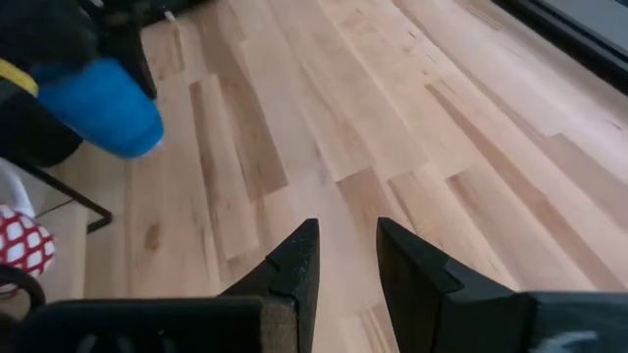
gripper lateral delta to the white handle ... 0.28m left
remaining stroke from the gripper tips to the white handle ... 0.16m
